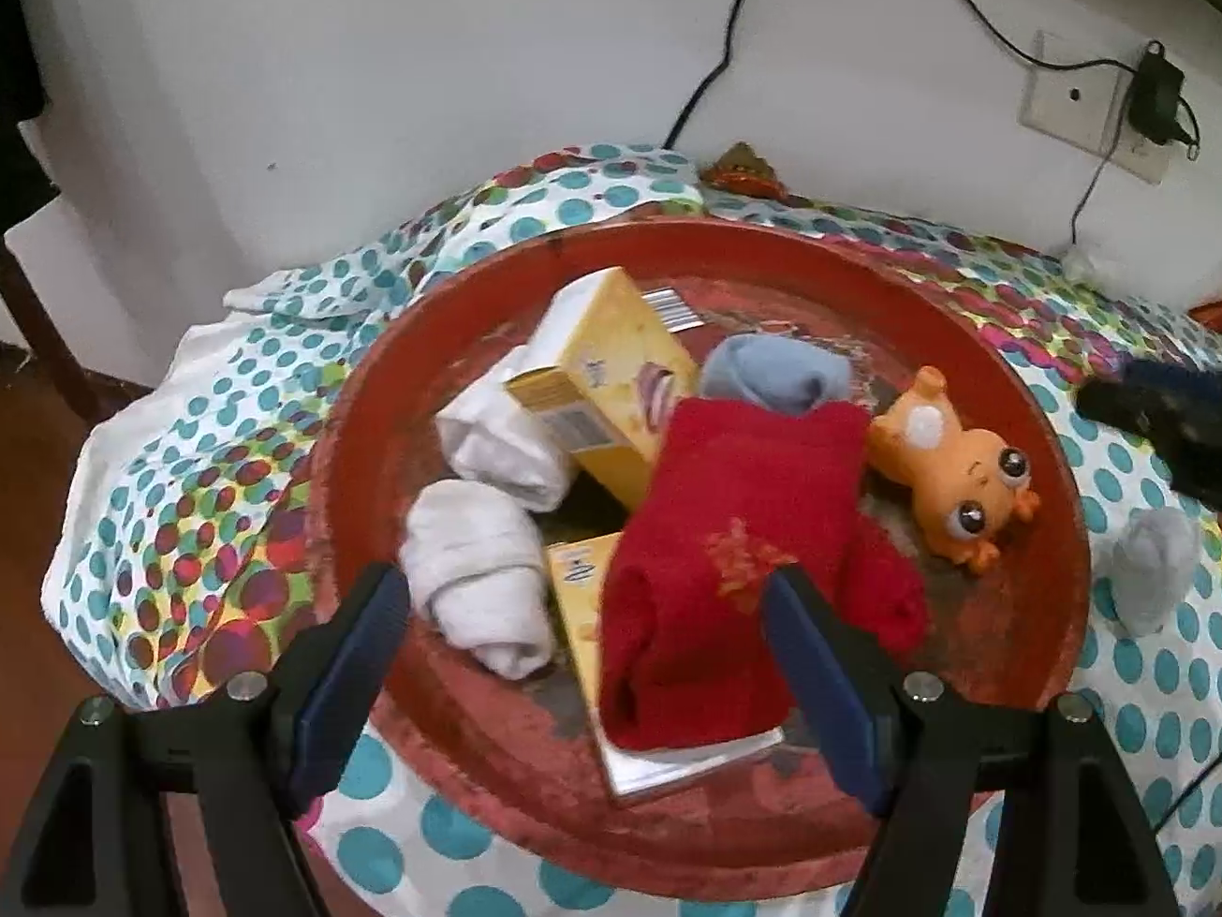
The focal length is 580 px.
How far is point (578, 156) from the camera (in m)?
0.415
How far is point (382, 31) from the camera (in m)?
0.413
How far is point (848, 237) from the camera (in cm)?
38.4
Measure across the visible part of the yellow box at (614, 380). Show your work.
Actual size ≈ 5.6 cm
Endpoints: (557, 443), (664, 326)
Size in the image = √((664 - 557)² + (443 - 326)²) = 159 px
